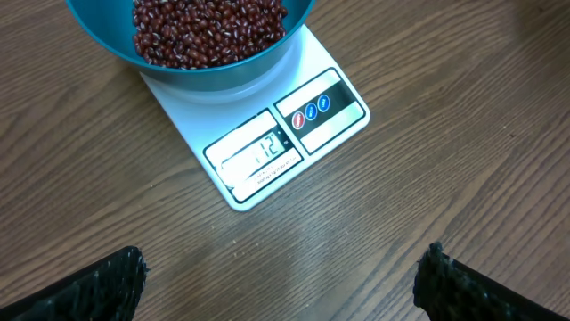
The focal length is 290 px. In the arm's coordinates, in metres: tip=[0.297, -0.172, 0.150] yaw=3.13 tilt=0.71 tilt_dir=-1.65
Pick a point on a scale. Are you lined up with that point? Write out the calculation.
Scale: pixel (262, 127)
Spot straight below the gripper: (273, 247)
Gap right in the image ≈ -0.012 m
Gap up in the image ≈ 0.099 m
Image right, in the arm's axes = (cos(yaw), sin(yaw)) = (cos(3.13), sin(3.13)) = (-1.000, 0.012)
Image up, in the arm's axes = (-sin(yaw), cos(yaw)) = (-0.012, -1.000)
Move = gap right × image right + gap up × image up = -0.012 × (-1.000, 0.012) + 0.099 × (-0.012, -1.000) = (0.011, -0.099) m
New position = tip + move = (0.297, -0.172) + (0.011, -0.099) = (0.308, -0.271) m
Distance to move = √(0.011² + (-0.099)²) = 0.100 m
Lined up (within 0.02 m)? 0.100 ≥ 0.02, so no
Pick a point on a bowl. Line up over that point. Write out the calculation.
Bowl: pixel (103, 16)
Spot straight below the gripper: (273, 247)
Gap right in the image ≈ -0.126 m
Gap up in the image ≈ 0.158 m
Image right, in the arm's axes = (cos(yaw), sin(yaw)) = (cos(3.13), sin(3.13)) = (-1.000, 0.012)
Image up, in the arm's axes = (-sin(yaw), cos(yaw)) = (-0.012, -1.000)
Move = gap right × image right + gap up × image up = -0.126 × (-1.000, 0.012) + 0.158 × (-0.012, -1.000) = (0.124, -0.160) m
New position = tip + move = (0.297, -0.172) + (0.124, -0.160) = (0.421, -0.332) m
Distance to move = √(0.124² + (-0.160)²) = 0.202 m
Already lined up (within 0.02 m)? 0.202 ≥ 0.02, so no
